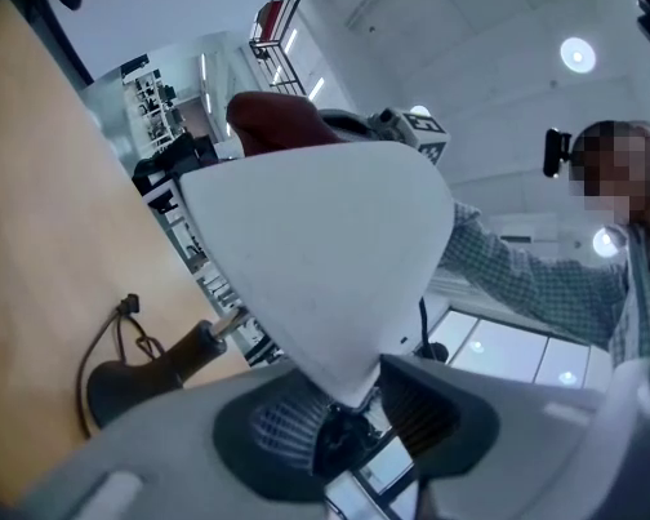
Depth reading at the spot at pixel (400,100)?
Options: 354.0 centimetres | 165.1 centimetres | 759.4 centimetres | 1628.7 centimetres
354.0 centimetres
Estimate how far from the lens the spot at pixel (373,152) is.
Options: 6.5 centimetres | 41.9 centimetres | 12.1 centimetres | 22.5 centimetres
12.1 centimetres
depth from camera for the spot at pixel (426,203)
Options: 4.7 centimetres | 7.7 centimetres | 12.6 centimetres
12.6 centimetres
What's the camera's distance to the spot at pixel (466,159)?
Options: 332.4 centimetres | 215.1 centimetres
332.4 centimetres
